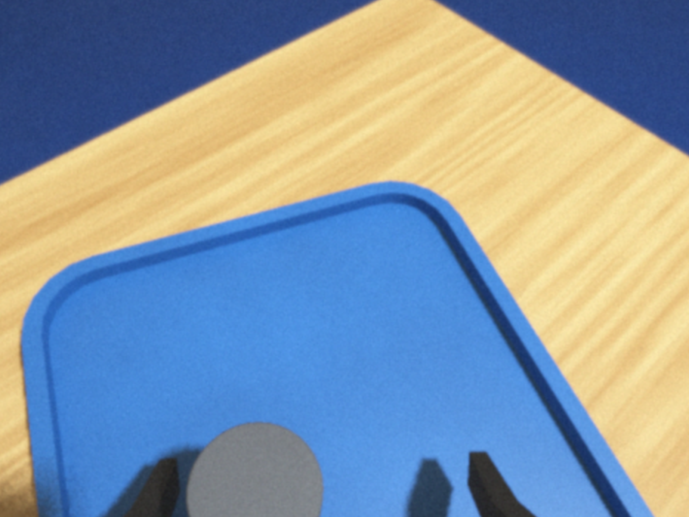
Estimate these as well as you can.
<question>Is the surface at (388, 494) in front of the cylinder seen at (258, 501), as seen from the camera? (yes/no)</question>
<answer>no</answer>
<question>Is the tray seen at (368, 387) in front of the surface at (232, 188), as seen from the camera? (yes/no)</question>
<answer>yes</answer>
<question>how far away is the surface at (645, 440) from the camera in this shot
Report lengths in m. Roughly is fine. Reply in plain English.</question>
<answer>The surface at (645, 440) lies at roughly 0.21 m from the camera.</answer>
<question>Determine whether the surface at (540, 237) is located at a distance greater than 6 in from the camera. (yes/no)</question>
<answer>yes</answer>
